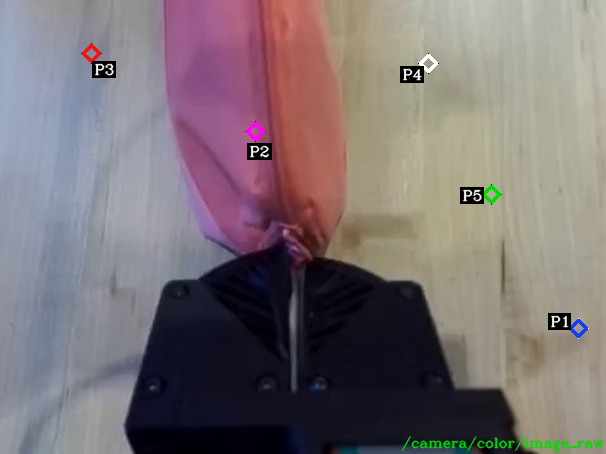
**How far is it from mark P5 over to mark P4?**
8.6 cm

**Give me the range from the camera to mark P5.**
26.7 cm

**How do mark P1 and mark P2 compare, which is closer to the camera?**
Mark P2

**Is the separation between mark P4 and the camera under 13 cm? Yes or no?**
No

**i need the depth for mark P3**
26.1 cm

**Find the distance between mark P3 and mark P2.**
13.8 cm

